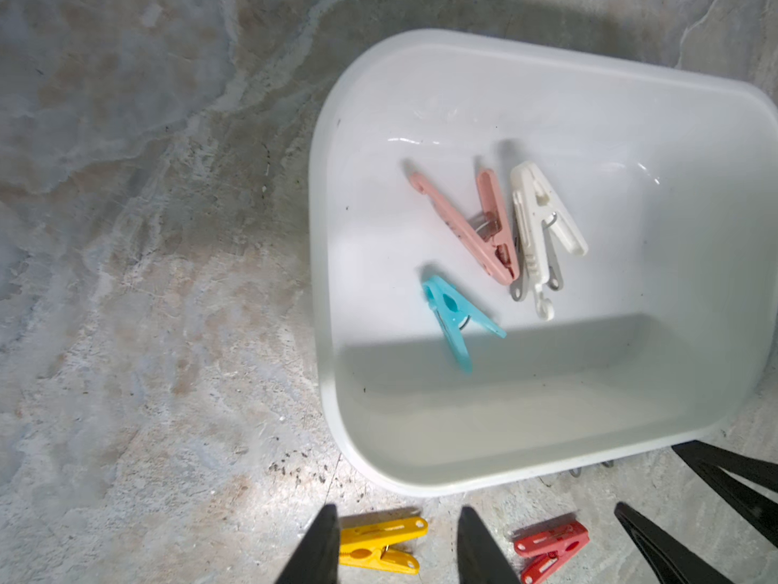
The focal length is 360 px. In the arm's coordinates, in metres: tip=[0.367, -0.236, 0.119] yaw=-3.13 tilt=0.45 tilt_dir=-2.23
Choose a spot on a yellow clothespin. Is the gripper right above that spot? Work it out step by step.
Yellow clothespin: pixel (363, 540)
Spot straight below the gripper: (363, 439)
Offset right in the picture: about 0.009 m
Offset up in the picture: about -0.083 m
Picture right, in the arm's axes = (cos(yaw), sin(yaw)) = (cos(-3.13), sin(-3.13)) = (-1.000, -0.012)
Picture up, in the arm's axes = (-sin(yaw), cos(yaw)) = (0.012, -1.000)
Move = offset right * picture right + offset up * picture up = 0.009 * (-1.000, -0.012) + (-0.083) * (0.012, -1.000) = (-0.010, 0.083) m
Target = tip + move = (0.367, -0.236) + (-0.010, 0.083) = (0.357, -0.153) m
Distance to move = sqrt((-0.010)^2 + 0.083^2) = 0.084 m
Lined up (within 0.02 m)? 0.084 >= 0.02, so no
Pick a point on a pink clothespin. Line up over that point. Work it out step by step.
Pink clothespin: pixel (491, 248)
Spot straight below the gripper: (363, 439)
Offset right in the picture: about 0.083 m
Offset up in the picture: about 0.071 m
Picture right, in the arm's axes = (cos(yaw), sin(yaw)) = (cos(-3.13), sin(-3.13)) = (-1.000, -0.012)
Picture up, in the arm's axes = (-sin(yaw), cos(yaw)) = (0.012, -1.000)
Move = offset right * picture right + offset up * picture up = 0.083 * (-1.000, -0.012) + 0.071 * (0.012, -1.000) = (-0.082, -0.072) m
Target = tip + move = (0.367, -0.236) + (-0.082, -0.072) = (0.285, -0.308) m
Distance to move = sqrt((-0.082)^2 + (-0.072)^2) = 0.109 m
Lined up before moving (within 0.02 m)? 0.109 >= 0.02, so no
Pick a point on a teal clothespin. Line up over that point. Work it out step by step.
Teal clothespin: pixel (452, 309)
Spot straight below the gripper: (363, 439)
Offset right in the picture: about 0.061 m
Offset up in the picture: about 0.039 m
Picture right, in the arm's axes = (cos(yaw), sin(yaw)) = (cos(-3.13), sin(-3.13)) = (-1.000, -0.012)
Picture up, in the arm's axes = (-sin(yaw), cos(yaw)) = (0.012, -1.000)
Move = offset right * picture right + offset up * picture up = 0.061 * (-1.000, -0.012) + 0.039 * (0.012, -1.000) = (-0.061, -0.040) m
Target = tip + move = (0.367, -0.236) + (-0.061, -0.040) = (0.306, -0.276) m
Distance to move = sqrt((-0.061)^2 + (-0.040)^2) = 0.073 m
Lined up before moving (within 0.02 m)? 0.073 >= 0.02, so no
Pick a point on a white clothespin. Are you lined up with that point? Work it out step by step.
White clothespin: pixel (541, 213)
Spot straight below the gripper: (363, 439)
Offset right in the picture: about 0.108 m
Offset up in the picture: about 0.090 m
Picture right, in the arm's axes = (cos(yaw), sin(yaw)) = (cos(-3.13), sin(-3.13)) = (-1.000, -0.012)
Picture up, in the arm's axes = (-sin(yaw), cos(yaw)) = (0.012, -1.000)
Move = offset right * picture right + offset up * picture up = 0.108 * (-1.000, -0.012) + 0.090 * (0.012, -1.000) = (-0.107, -0.091) m
Target = tip + move = (0.367, -0.236) + (-0.107, -0.091) = (0.260, -0.327) m
Distance to move = sqrt((-0.107)^2 + (-0.091)^2) = 0.140 m
Lined up (within 0.02 m)? 0.140 >= 0.02, so no
